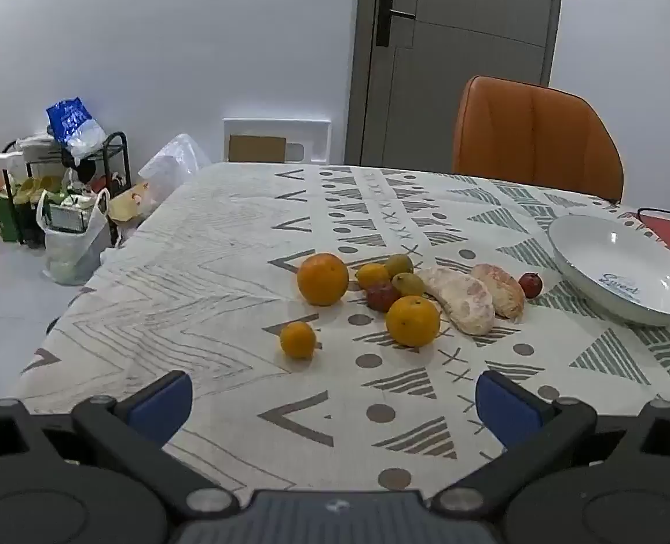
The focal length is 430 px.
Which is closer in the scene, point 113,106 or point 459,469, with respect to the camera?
point 459,469

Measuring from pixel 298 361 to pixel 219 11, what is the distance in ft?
5.641

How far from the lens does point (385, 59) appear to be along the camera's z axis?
163.2 cm

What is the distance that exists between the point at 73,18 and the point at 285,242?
1.882m

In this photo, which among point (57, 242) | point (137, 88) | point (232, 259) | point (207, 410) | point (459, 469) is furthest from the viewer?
point (137, 88)

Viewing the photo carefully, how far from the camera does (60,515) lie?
4.7cm

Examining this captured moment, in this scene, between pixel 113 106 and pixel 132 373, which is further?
pixel 113 106

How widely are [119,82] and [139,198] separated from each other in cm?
55.3

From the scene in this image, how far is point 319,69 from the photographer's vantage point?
1.652 meters

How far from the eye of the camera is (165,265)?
376 millimetres

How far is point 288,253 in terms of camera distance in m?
0.403

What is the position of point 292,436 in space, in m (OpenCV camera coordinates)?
(-0.025, 0.095, 0.235)

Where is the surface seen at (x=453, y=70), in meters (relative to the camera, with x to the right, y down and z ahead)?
(0.504, -0.860, 1.652)

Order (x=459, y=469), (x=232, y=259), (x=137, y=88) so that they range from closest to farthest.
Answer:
(x=459, y=469) → (x=232, y=259) → (x=137, y=88)

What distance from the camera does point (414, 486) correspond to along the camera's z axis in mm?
211

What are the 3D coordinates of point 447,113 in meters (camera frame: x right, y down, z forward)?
(0.490, -0.692, 1.752)

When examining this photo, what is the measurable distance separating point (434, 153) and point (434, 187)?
52.86 inches

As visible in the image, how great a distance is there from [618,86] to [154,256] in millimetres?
1565

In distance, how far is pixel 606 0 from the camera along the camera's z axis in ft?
3.731

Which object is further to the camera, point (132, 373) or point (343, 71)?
point (343, 71)

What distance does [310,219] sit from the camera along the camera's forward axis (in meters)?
0.480

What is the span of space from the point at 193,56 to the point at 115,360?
5.581ft

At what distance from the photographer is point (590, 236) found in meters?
0.461
